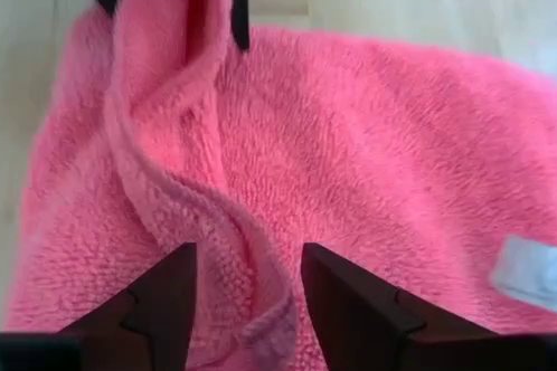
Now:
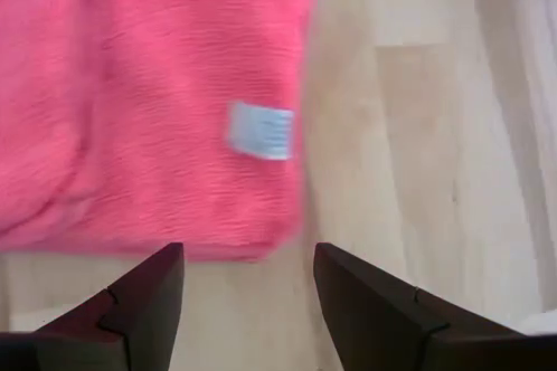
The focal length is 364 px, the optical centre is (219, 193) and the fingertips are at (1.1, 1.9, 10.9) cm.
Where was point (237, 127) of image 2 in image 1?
[519, 270]
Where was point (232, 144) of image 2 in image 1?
[509, 291]
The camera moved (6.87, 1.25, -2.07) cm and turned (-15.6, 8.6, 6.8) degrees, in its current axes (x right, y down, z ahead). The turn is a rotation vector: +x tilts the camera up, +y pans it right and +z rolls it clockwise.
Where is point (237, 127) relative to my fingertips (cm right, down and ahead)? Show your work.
Same point in image 1: (519, 270)
Lens distortion: small
Without the rotation = (519, 270) rotated by (15.6, -8.6, -6.8) degrees = (436, 138)
Shift in x = 436 - 237 = 199 px
Pixels from centre = 436 - 219 = 217 px
Depth = (focal length * move right - pixels from centre * move ahead) / shift = (364 * 6.87 - 217 * (-2.07)) / 199 = (2500.68 - (-449.19)) / 199 = 2949.87 / 199 = 14.8 cm
Right of the camera = (x - centre x) * depth / focal length = (237 - 219) * 14.8 / 364 = 0.7 cm
Down from the camera = (y - centre y) * depth / focal length = (127 - 193) * 14.8 / 364 = -2.7 cm
From the fingertips = (right, down, depth) - fingertips = (0.7, -2.7, 14.8) - (1.1, 1.9, 10.9) = (-0.4, -4.6, 3.9) cm
Between the fingers? no
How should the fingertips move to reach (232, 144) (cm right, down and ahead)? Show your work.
Same point in image 1: (509, 291)
Lens distortion: small
Without the rotation = (509, 291) rotated by (15.6, -8.6, -6.8) degrees = (427, 158)
Shift in x = 427 - 232 = 195 px
Pixels from centre = 427 - 219 = 208 px
Depth = (focal length * move right - pixels from centre * move ahead) / shift = (364 * 6.87 - 208 * (-2.07)) / 195 = (2500.68 - (-430.56)) / 195 = 2931.24 / 195 = 15.0 cm
Right of the camera = (x - centre x) * depth / focal length = (232 - 219) * 15.0 / 364 = 0.5 cm
Down from the camera = (y - centre y) * depth / focal length = (144 - 193) * 15.0 / 364 = -2.0 cm
From the fingertips = (right, down, depth) - fingertips = (0.5, -2.0, 15.0) - (1.1, 1.9, 10.9) = (-0.6, -3.9, 4.1) cm
Between the fingers? no
